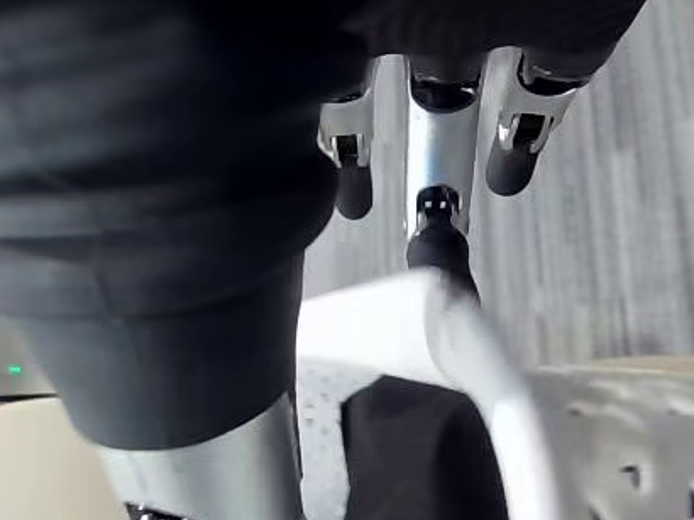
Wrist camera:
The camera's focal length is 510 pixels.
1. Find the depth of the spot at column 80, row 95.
About 4.4 cm.
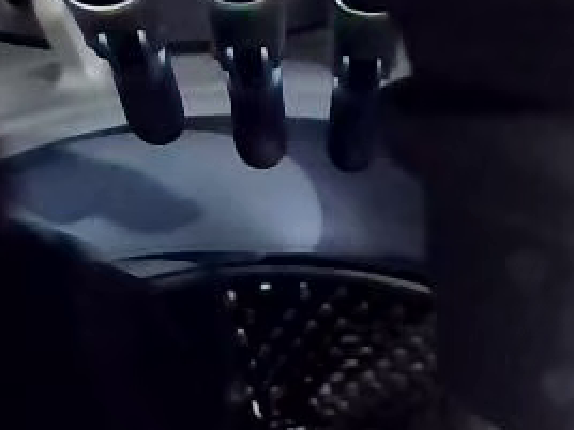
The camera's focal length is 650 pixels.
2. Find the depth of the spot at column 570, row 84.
About 5.3 cm.
